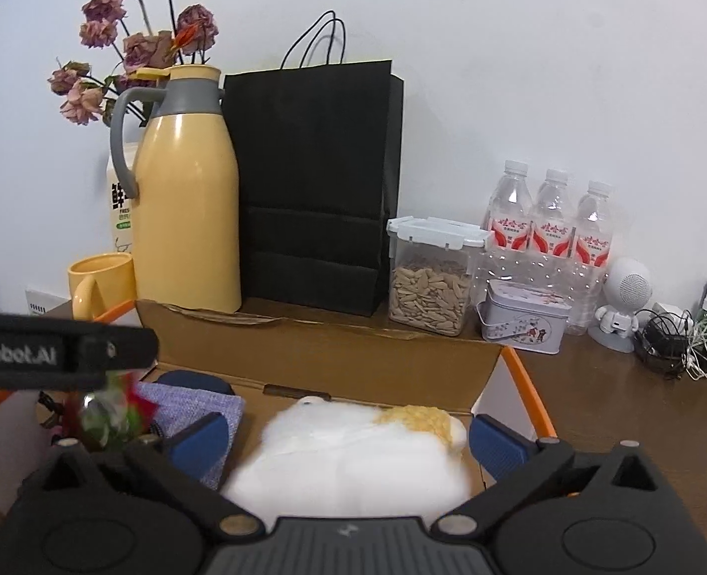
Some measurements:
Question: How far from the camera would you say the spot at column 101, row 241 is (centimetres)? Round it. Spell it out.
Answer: seventy-four centimetres

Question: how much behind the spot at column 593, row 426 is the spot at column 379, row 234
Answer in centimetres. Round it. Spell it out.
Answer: seventeen centimetres

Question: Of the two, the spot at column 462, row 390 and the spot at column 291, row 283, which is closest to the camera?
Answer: the spot at column 462, row 390

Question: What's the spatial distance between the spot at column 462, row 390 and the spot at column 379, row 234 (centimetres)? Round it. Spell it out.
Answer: twenty-three centimetres

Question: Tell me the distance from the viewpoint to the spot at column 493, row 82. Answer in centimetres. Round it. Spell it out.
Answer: forty-five centimetres

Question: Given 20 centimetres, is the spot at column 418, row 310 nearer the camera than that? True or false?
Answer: false

